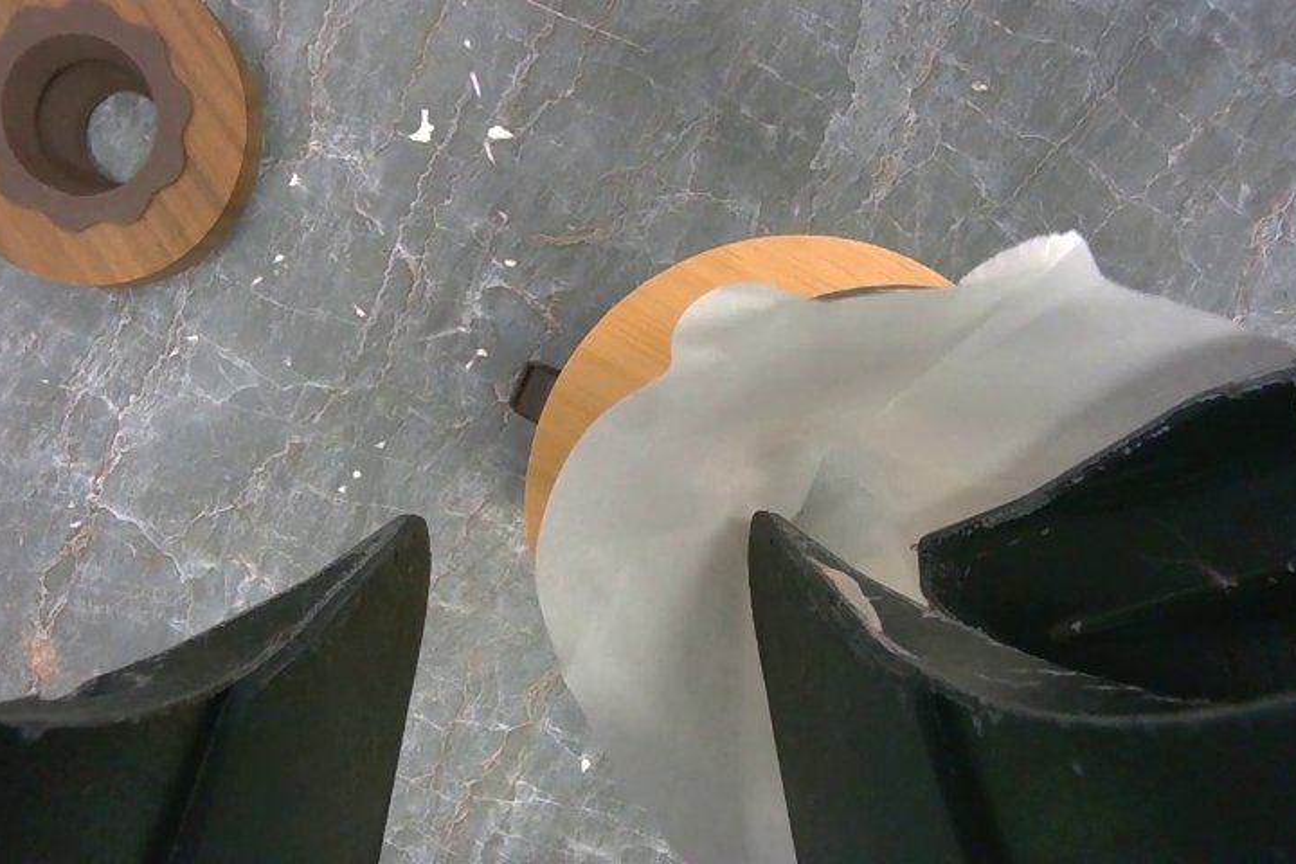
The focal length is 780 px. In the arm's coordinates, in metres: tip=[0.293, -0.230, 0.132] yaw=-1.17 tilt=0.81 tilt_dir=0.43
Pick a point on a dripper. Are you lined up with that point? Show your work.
Dripper: at (639, 351)
Going straight down, the gripper lands at: (586, 527)
Offset right in the picture: about 0.010 m
Offset up in the picture: about 0.035 m
Picture right, in the arm's axes = (cos(yaw), sin(yaw)) = (cos(-1.17), sin(-1.17)) = (0.390, -0.921)
Picture up, in the arm's axes = (-sin(yaw), cos(yaw)) = (0.921, 0.390)
Move = offset right * picture right + offset up * picture up = 0.010 * (0.390, -0.921) + 0.035 * (0.921, 0.390) = (0.036, 0.004) m
Target = tip + move = (0.293, -0.230) + (0.036, 0.004) = (0.329, -0.226) m
Length of the move = sqrt(0.036^2 + 0.004^2) = 0.036 m
Lined up (within 0.02 m)? 0.036 >= 0.02, so no
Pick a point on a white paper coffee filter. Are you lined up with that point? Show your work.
White paper coffee filter: at (756, 486)
Going straight down, the gripper lands at: (586, 527)
Offset right in the picture: about 0.033 m
Offset up in the picture: about 0.008 m
Picture right, in the arm's axes = (cos(yaw), sin(yaw)) = (cos(-1.17), sin(-1.17)) = (0.390, -0.921)
Picture up, in the arm's axes = (-sin(yaw), cos(yaw)) = (0.921, 0.390)
Move = offset right * picture right + offset up * picture up = 0.033 * (0.390, -0.921) + 0.008 * (0.921, 0.390) = (0.020, -0.027) m
Target = tip + move = (0.293, -0.230) + (0.020, -0.027) = (0.313, -0.257) m
Length of the move = sqrt(0.020^2 + (-0.027)^2) = 0.034 m
Lined up (within 0.02 m)? 0.034 >= 0.02, so no
